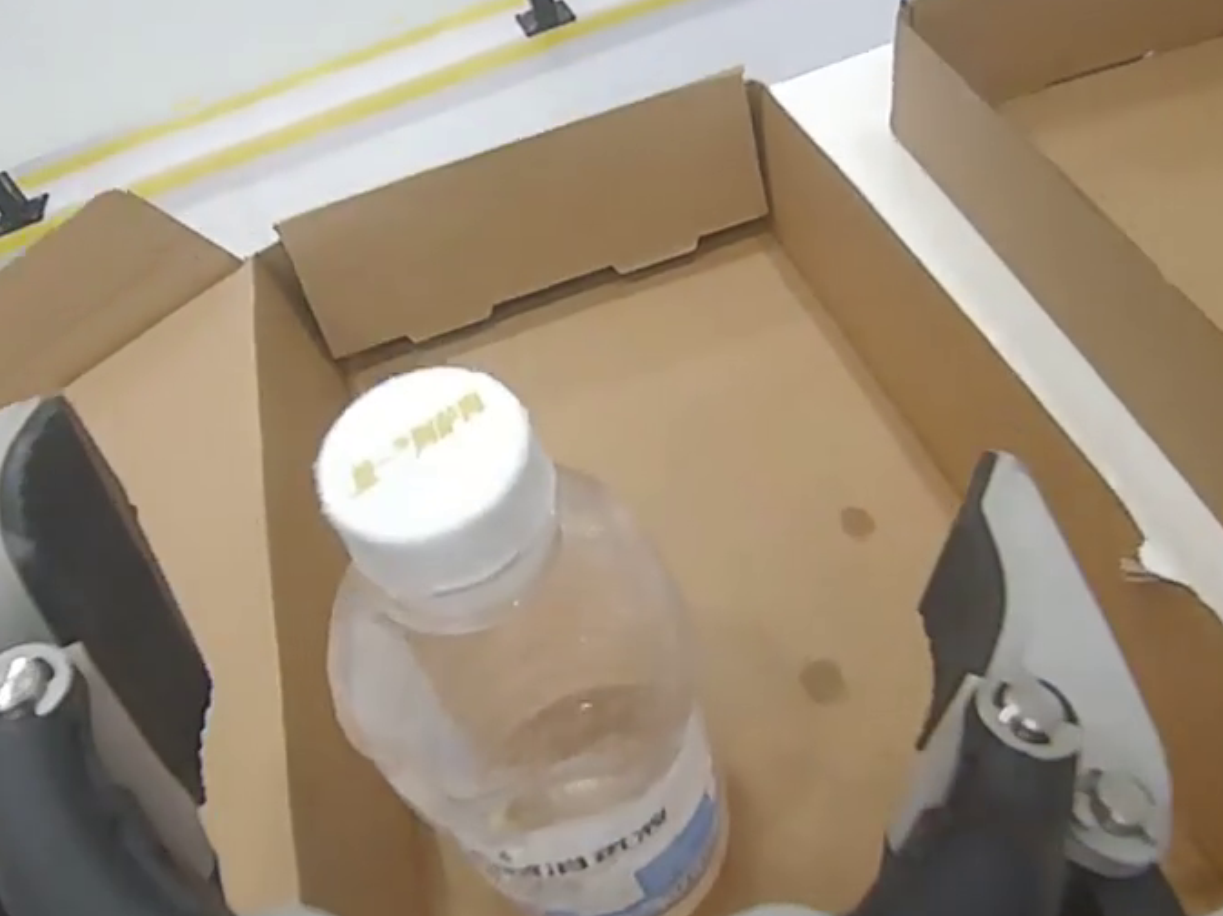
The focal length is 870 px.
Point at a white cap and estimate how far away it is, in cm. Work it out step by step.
Location: (431, 475)
Opposite edges: (338, 535), (531, 425)
Size in pixels = √((531 − 338)² + (535 − 425)²) = 222 px
Actual size ≈ 2.8 cm
Distance = focal length × actual size ÷ size in pixels = 870 × 2.8 ÷ 222 = 11.0 cm
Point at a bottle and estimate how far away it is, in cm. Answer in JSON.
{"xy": [513, 642], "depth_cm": 12.7}
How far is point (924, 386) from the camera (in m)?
0.292
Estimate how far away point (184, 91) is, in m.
2.248
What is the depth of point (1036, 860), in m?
0.072
